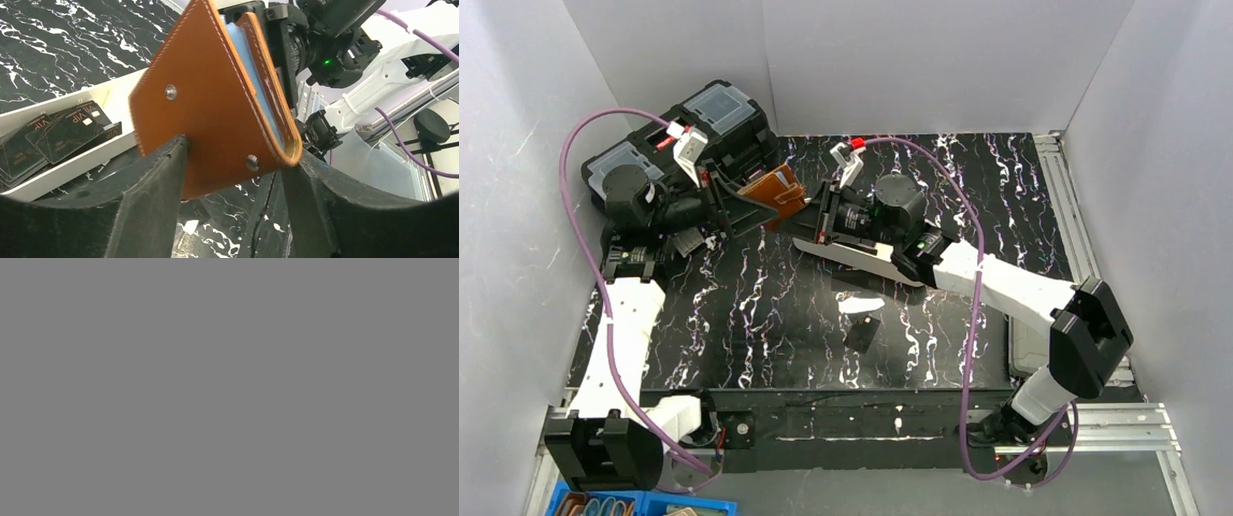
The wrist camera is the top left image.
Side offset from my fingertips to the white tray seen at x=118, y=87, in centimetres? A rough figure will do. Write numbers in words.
left: twenty-one centimetres
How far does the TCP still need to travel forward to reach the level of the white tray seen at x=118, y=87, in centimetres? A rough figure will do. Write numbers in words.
twenty-seven centimetres
